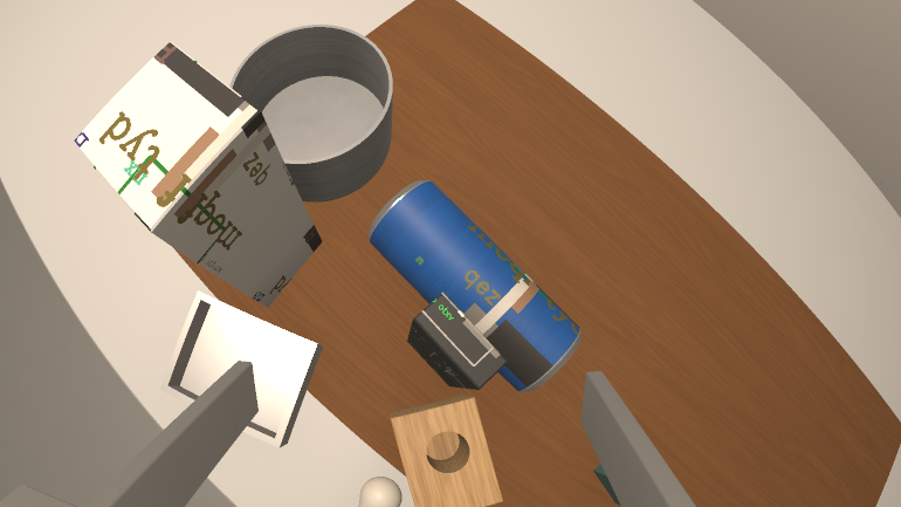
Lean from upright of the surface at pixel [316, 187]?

1°

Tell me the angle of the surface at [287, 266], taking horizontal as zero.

90°

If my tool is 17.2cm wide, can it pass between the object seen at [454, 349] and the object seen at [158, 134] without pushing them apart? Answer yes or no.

no

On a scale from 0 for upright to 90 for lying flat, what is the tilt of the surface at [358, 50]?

0°

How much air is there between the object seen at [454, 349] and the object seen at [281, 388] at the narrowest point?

5.3cm

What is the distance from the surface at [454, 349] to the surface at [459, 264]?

7.9cm

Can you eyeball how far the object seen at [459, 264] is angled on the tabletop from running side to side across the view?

45°

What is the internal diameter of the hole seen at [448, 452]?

2.3cm

